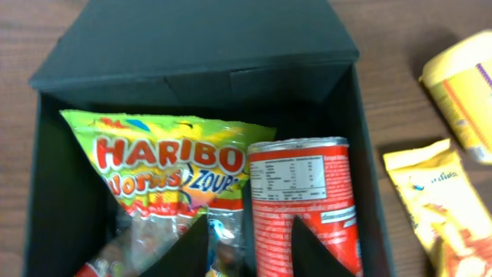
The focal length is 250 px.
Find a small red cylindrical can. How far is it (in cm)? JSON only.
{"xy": [301, 184], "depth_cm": 14.3}
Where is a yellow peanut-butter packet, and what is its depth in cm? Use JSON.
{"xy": [450, 215], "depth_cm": 18.2}
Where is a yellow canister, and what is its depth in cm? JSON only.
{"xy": [457, 74], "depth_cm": 18.5}
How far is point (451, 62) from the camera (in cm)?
18.6
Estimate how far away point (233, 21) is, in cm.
17.5
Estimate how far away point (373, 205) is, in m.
0.137
